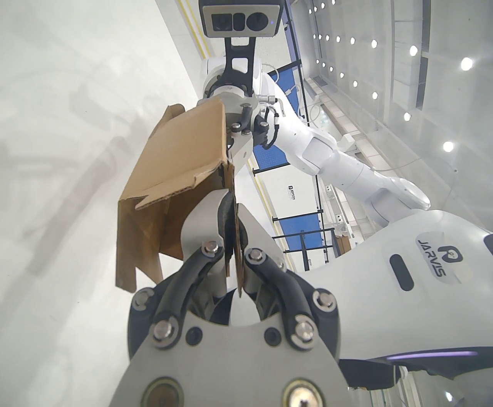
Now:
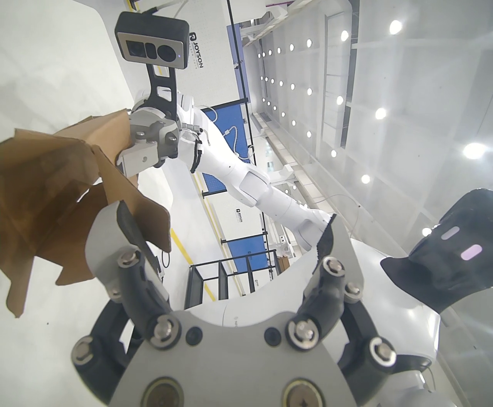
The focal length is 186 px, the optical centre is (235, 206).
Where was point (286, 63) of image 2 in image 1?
[343, 13]
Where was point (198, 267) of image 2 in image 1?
hidden
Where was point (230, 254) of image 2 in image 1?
[281, 232]
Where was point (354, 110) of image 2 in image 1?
[432, 61]
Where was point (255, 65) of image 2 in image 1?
[306, 23]
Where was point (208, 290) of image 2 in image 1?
hidden
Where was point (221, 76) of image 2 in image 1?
[269, 40]
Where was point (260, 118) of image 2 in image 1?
[314, 84]
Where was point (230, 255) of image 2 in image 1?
[282, 233]
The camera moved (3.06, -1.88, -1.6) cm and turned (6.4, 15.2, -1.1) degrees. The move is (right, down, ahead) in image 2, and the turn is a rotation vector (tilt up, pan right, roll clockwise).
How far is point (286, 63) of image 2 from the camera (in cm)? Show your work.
Same point in image 1: (343, 13)
Lens distortion: too large to triangulate
Depth ≈ 544.1 cm
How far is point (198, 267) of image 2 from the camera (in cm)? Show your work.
Same point in image 1: hidden, so can't triangulate
Depth ≈ 249.6 cm
